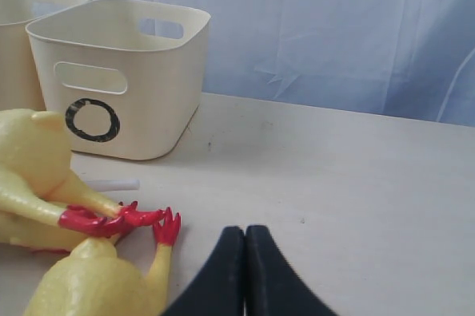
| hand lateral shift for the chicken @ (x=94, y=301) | 8.6 centimetres to the left |
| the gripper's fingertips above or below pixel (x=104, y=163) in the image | below |
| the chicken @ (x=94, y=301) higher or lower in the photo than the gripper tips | lower |
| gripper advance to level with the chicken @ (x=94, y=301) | 8.4 centimetres |
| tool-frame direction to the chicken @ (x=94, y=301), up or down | down |
